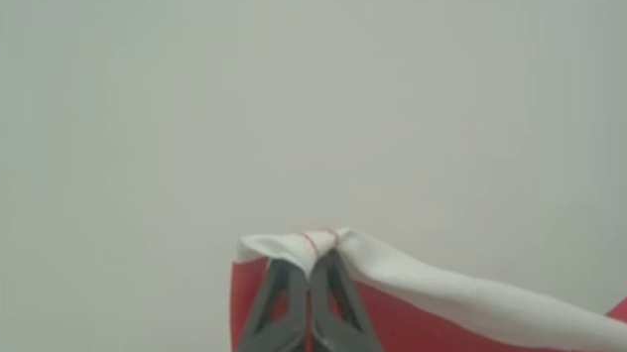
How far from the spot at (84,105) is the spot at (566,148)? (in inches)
21.7 inches
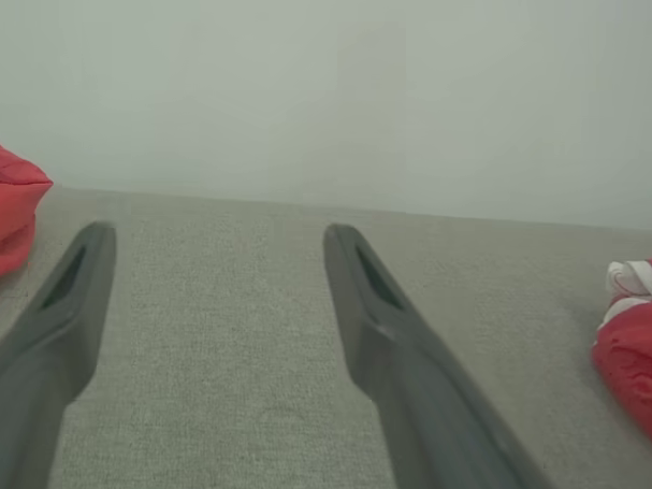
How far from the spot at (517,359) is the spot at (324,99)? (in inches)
15.1 inches
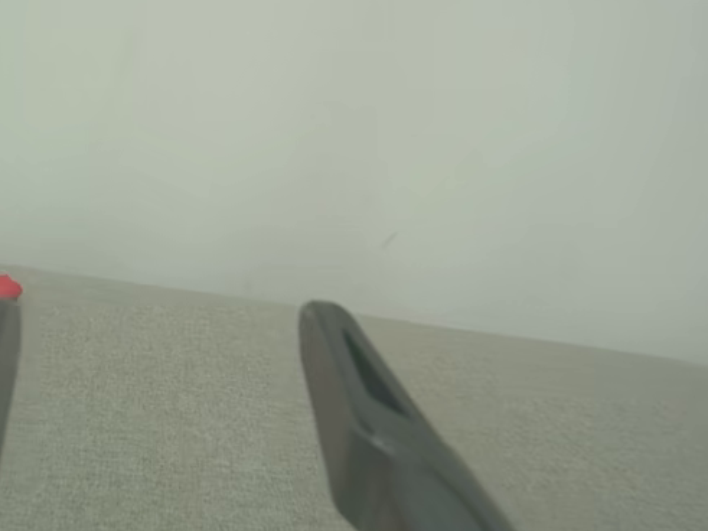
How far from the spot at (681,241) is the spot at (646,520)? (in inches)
17.9 inches
